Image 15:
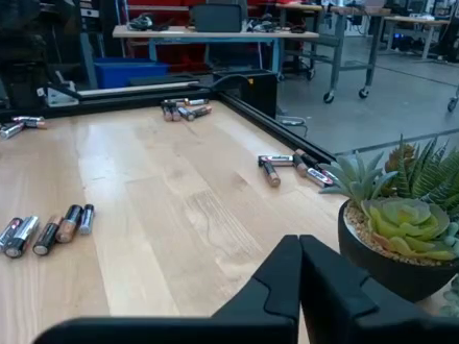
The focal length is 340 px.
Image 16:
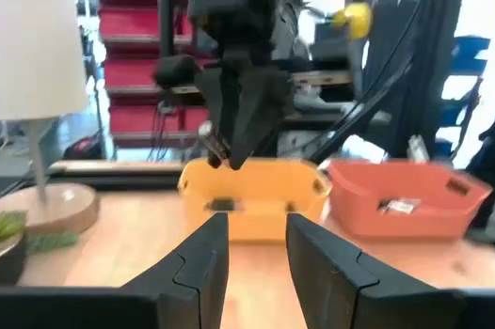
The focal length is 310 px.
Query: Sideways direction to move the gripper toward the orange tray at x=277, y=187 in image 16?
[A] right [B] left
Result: A
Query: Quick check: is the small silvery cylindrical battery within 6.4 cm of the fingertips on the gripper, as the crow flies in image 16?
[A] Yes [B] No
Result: B
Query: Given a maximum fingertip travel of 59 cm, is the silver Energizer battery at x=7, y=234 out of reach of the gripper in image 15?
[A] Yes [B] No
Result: B
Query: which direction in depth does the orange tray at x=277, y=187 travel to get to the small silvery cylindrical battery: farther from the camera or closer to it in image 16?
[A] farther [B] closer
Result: B
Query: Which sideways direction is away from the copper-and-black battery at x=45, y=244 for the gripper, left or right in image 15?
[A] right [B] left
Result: A
